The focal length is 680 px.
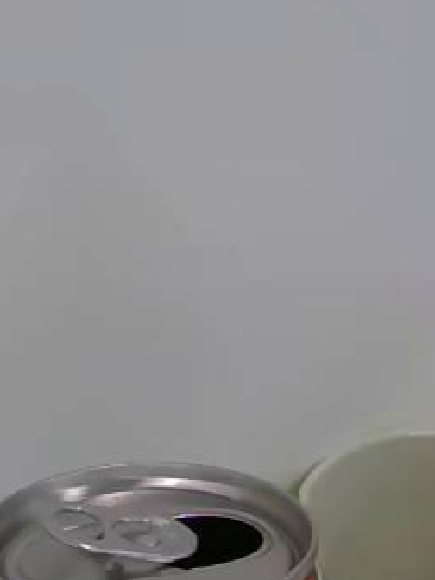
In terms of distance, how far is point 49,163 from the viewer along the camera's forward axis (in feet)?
0.912

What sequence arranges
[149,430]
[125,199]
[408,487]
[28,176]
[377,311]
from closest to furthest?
[28,176], [125,199], [149,430], [377,311], [408,487]

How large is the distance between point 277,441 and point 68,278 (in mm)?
183

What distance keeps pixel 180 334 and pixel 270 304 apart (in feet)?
0.189

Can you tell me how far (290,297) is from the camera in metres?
0.377

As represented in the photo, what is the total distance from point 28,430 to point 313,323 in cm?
17.6

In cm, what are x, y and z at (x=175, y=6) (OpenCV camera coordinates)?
(-1.9, -11.8, 30.2)

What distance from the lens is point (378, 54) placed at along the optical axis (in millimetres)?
373

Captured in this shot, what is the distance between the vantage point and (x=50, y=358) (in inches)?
11.53

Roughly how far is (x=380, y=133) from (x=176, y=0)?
0.140 m

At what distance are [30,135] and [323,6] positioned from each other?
161mm

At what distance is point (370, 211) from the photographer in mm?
397

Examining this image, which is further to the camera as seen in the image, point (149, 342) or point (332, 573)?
point (332, 573)

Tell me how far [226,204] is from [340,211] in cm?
7.9

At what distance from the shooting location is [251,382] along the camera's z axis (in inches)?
14.87

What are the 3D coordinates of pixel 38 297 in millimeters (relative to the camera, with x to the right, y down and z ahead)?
(-75, 3, 282)

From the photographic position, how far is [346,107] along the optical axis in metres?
0.370

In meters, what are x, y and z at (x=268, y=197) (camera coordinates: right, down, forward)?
(0.025, -0.045, 0.349)

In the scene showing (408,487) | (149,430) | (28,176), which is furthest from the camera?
(408,487)

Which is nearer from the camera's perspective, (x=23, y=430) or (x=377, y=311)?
(x=23, y=430)

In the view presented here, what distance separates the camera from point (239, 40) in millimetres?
324

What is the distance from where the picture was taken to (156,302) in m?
0.321

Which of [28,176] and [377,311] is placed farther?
[377,311]
